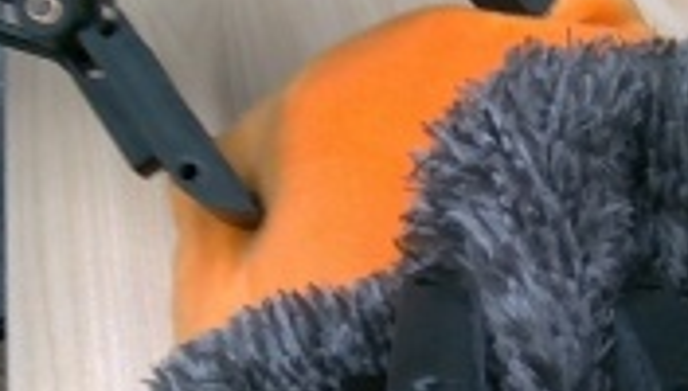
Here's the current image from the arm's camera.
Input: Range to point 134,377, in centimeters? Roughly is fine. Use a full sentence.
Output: Point 134,377 lies at roughly 24cm from the camera.
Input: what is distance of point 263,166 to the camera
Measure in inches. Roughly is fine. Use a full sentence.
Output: Point 263,166 sits 6in from the camera.
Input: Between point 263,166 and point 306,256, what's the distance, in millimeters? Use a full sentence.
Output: Measured point to point, point 263,166 and point 306,256 are 31mm apart.
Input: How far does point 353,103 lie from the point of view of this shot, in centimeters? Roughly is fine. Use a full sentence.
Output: From the viewpoint of this photo, point 353,103 is 13cm away.
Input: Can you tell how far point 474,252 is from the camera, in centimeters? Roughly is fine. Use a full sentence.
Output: The z-distance from the camera to point 474,252 is 9cm.
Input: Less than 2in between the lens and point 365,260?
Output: No.
